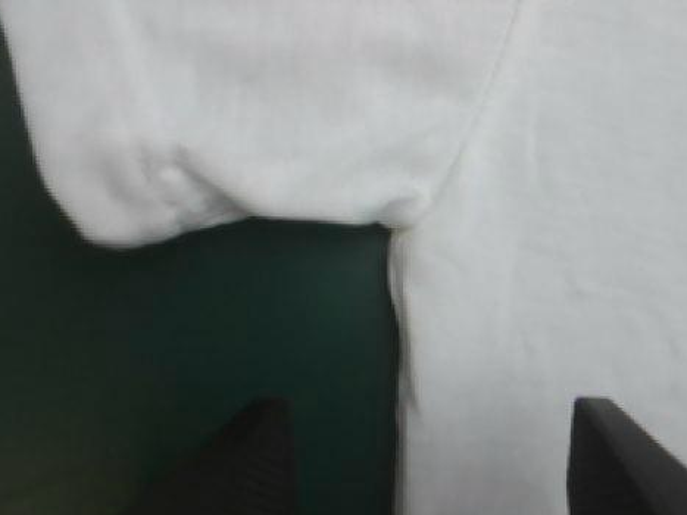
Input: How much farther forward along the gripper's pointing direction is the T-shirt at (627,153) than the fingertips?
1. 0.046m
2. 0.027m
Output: 1.
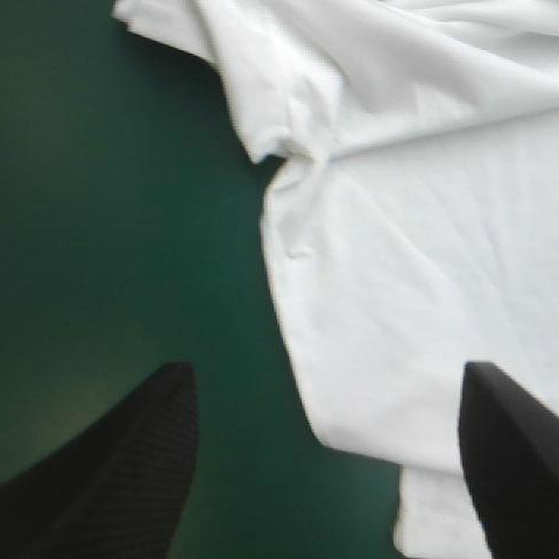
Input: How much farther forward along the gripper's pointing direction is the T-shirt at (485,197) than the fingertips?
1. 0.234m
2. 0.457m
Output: 1.
